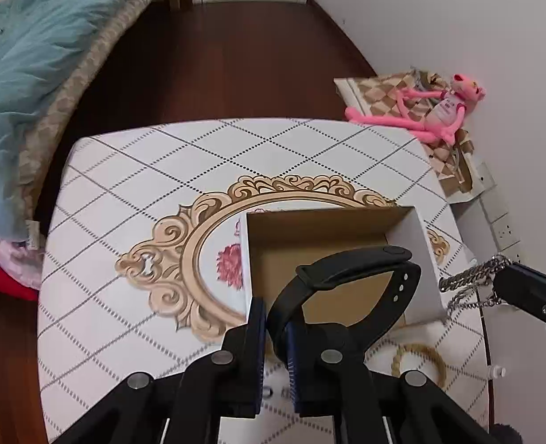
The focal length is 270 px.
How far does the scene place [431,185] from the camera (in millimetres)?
368

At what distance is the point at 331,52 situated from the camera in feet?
4.460

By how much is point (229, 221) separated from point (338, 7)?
182.1cm

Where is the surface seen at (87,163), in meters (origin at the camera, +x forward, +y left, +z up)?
(0.325, 0.271, 0.088)

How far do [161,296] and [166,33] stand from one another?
1.787 metres

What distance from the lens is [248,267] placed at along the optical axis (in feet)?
0.692

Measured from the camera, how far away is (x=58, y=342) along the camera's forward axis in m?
0.216

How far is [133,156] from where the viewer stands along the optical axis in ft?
1.103

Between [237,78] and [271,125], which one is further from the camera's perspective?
[237,78]

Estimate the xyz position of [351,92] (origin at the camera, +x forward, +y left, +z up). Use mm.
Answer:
(799, -257, 429)

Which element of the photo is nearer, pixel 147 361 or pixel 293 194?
pixel 147 361

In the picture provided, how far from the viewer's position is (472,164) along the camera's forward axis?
0.669m

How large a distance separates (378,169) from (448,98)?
56.8cm

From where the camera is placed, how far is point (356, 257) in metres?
0.114

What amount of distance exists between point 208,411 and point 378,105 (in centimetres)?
90.8

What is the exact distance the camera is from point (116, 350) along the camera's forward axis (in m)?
0.227

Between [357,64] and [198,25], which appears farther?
[198,25]

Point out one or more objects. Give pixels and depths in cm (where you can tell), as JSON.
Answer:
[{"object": "dark wooden floor", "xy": [228, 61], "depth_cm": 120.1}, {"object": "black wristband", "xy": [342, 286]}, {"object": "gold scroll medallion", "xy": [164, 251], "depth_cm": 28.3}, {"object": "table", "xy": [115, 206], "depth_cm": 30.0}, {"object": "bead bracelet", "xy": [419, 363]}, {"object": "cardboard box", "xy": [418, 238], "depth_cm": 25.2}]
